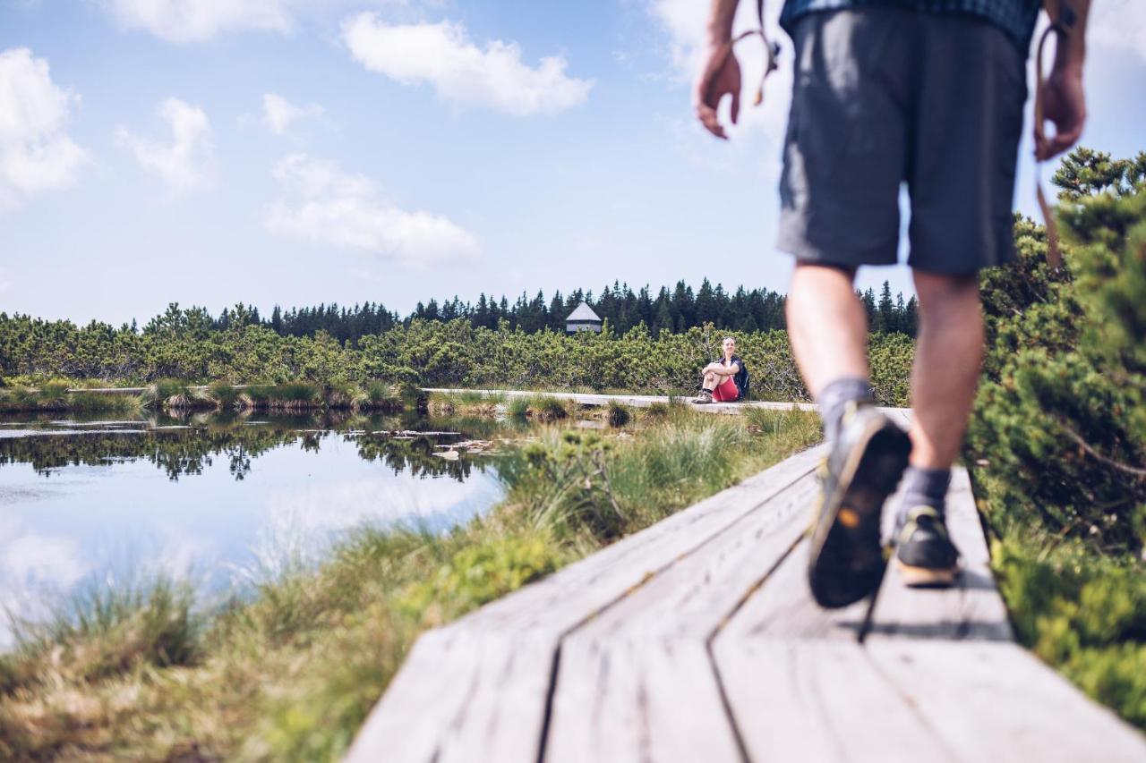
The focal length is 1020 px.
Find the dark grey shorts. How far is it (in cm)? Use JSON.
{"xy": [901, 137], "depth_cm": 167.4}
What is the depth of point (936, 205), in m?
1.669
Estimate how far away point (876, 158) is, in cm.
165.8
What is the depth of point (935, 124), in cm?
165.7
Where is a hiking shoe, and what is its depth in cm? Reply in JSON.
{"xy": [854, 505], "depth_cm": 149.0}
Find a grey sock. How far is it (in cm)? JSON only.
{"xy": [840, 401], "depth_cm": 159.1}
